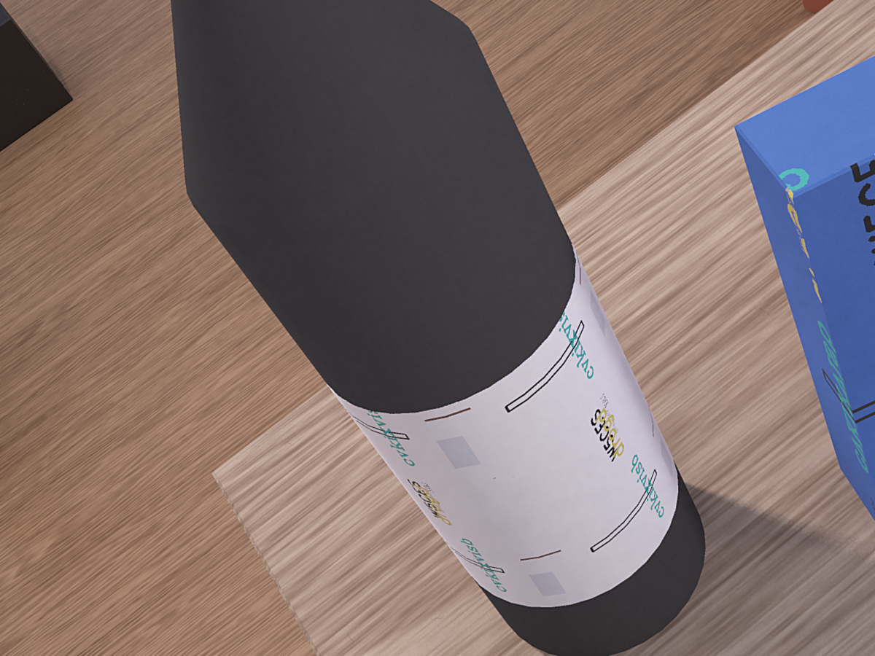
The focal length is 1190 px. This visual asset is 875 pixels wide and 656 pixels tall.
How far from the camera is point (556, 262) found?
340mm

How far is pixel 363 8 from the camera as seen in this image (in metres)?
0.285

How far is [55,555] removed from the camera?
5.306 feet

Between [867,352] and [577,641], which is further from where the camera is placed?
[577,641]

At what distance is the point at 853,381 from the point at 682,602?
0.121 m

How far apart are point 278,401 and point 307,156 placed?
1374 millimetres

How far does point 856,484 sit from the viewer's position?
43.3cm

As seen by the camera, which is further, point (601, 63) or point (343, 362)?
point (601, 63)

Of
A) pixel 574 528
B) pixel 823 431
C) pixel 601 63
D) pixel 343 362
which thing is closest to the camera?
pixel 343 362

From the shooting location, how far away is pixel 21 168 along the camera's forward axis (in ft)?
8.022

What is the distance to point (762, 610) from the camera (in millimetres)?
428

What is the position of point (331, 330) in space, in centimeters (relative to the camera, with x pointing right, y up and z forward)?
(-2.9, -0.1, 32.1)

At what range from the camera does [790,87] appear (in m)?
0.609

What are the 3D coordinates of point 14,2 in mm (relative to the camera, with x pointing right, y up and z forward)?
(-1107, 852, 3107)

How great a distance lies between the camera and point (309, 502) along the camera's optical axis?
0.555 m

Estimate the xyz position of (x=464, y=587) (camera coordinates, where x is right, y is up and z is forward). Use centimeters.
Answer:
(1.1, -10.7, 48.8)

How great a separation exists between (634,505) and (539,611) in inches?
2.23

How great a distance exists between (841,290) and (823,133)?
1.80 inches

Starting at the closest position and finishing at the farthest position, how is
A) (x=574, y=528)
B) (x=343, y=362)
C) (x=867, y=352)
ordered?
(x=343, y=362) < (x=867, y=352) < (x=574, y=528)

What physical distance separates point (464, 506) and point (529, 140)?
146.7 cm

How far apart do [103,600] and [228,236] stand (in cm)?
132.6

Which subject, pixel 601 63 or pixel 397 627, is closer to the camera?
pixel 397 627

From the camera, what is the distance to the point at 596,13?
195.1cm
